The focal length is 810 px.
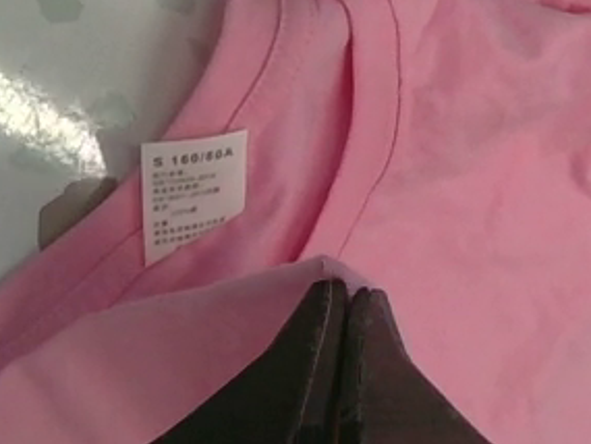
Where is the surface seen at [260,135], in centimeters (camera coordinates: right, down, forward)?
(-1.0, -2.5, 23.6)

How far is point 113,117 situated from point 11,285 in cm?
5.3

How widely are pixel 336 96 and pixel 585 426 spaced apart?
22.9 cm

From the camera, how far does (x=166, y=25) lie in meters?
0.238

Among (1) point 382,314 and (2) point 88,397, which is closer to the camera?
(1) point 382,314

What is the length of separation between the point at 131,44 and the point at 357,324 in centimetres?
14.1

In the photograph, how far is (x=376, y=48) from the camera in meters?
0.242

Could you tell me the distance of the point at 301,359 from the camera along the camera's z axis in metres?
0.106

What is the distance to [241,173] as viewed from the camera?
0.789ft

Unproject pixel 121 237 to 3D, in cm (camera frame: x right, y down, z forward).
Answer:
(-4.9, 0.4, 24.0)

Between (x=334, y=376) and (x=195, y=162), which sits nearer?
(x=334, y=376)

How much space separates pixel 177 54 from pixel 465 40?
3.57 inches

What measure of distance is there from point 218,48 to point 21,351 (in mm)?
97

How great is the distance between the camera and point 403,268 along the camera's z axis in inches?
11.91

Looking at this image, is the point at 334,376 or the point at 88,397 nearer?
the point at 334,376

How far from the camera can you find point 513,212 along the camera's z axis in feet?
1.080

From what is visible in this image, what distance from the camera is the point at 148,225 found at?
0.239 m

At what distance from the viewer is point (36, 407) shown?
0.222 m

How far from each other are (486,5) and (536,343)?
16.1cm

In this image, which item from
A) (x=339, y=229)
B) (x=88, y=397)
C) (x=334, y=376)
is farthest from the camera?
(x=339, y=229)

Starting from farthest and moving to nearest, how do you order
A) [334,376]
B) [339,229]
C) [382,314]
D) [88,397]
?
[339,229]
[88,397]
[382,314]
[334,376]

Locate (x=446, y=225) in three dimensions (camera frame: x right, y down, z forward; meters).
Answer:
(0.059, 0.001, 0.310)

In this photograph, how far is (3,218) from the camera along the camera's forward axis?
0.738 feet
